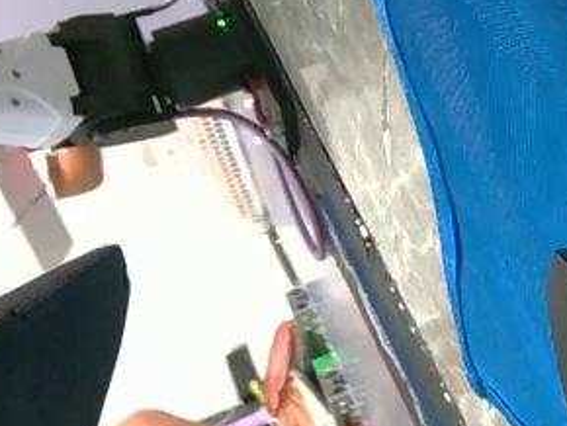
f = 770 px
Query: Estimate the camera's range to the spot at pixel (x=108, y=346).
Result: 14.6 centimeters
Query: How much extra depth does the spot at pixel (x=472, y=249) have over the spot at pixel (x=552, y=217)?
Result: 6.4 centimeters
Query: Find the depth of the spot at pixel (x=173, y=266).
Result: 287.9 centimeters
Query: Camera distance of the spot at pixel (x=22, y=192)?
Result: 115.2 centimeters
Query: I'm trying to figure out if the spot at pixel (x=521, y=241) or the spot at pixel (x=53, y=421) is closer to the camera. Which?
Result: the spot at pixel (x=53, y=421)
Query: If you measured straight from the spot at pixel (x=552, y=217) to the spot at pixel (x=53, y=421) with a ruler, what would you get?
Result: 11.2 centimeters
